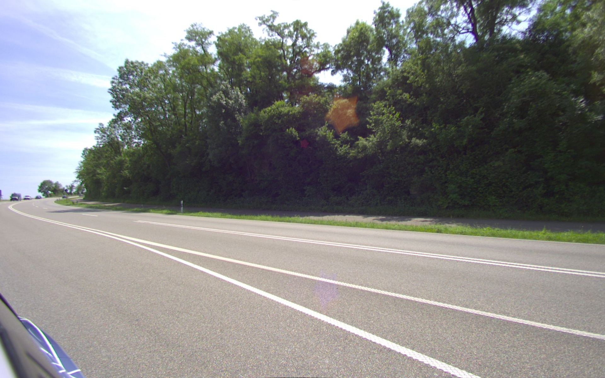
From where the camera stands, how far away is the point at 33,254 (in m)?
8.15

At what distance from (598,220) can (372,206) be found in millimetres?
10997

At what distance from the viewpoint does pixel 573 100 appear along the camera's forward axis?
1436 centimetres

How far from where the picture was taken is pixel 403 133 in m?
20.9

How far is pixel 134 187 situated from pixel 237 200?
28293mm

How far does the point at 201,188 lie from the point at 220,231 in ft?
81.4

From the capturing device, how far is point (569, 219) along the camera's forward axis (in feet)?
46.5

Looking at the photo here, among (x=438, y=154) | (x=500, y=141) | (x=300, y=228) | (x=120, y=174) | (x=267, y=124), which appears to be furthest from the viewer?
(x=120, y=174)

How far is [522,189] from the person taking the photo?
15799mm

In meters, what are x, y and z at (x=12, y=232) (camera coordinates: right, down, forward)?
(-12.16, 1.86, 13.42)

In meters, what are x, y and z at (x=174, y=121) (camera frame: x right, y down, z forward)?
(-17.17, -9.03, 43.71)

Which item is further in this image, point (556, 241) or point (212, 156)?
point (212, 156)

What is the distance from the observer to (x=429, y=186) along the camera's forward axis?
64.1ft

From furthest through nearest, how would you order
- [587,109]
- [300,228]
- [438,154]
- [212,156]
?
[212,156] > [438,154] > [587,109] > [300,228]

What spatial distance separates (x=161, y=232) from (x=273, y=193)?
54.3 feet

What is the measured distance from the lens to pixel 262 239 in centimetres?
1022

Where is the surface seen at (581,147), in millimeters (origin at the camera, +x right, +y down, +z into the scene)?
(13556, -1864, 15009)

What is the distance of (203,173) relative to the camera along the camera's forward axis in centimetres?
3651

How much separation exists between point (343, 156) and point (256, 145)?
8.29 meters

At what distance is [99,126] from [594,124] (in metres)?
68.4

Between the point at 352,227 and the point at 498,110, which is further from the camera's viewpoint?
the point at 498,110

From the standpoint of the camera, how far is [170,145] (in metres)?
44.2
